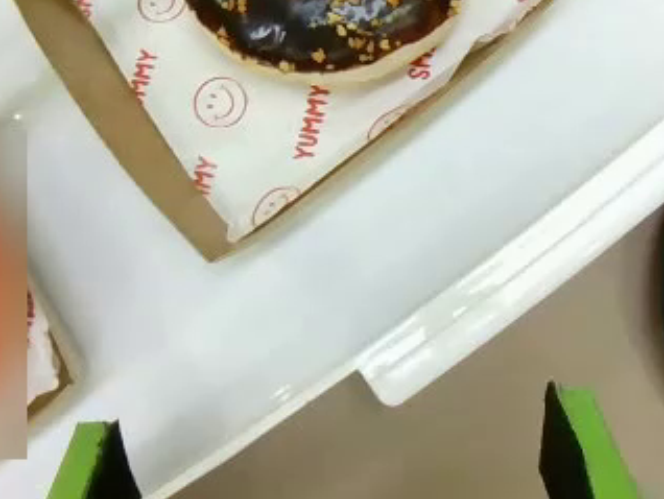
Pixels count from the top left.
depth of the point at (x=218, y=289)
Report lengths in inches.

Roughly 9.6 in from the viewpoint.

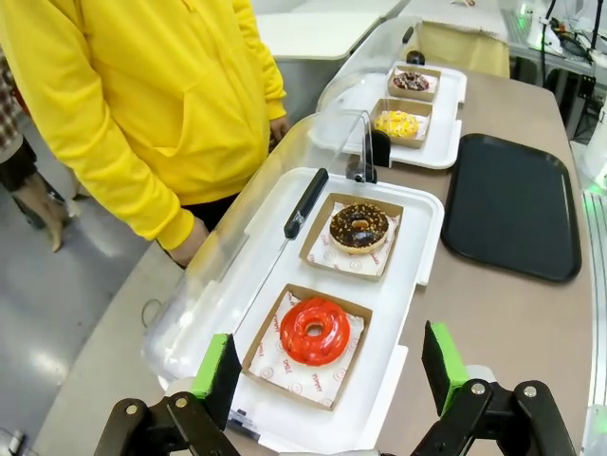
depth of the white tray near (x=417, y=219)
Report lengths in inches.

Roughly 22.1 in from the viewpoint.

